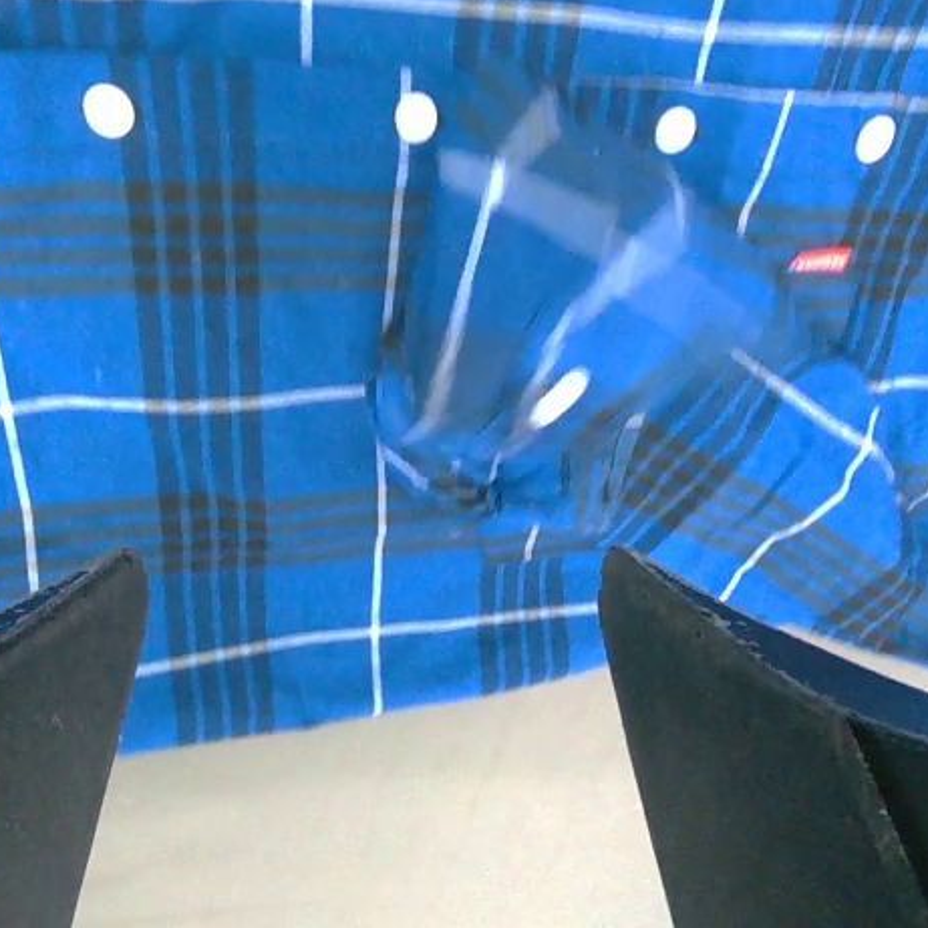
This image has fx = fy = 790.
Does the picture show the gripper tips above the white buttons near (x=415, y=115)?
No.
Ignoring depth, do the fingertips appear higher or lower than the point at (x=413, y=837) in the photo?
The fingertips are higher in the photo.
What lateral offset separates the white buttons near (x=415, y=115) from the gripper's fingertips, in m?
Best guess: 0.011m to the right.
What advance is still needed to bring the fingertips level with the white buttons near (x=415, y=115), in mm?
Roughly 145mm ahead of the tips.
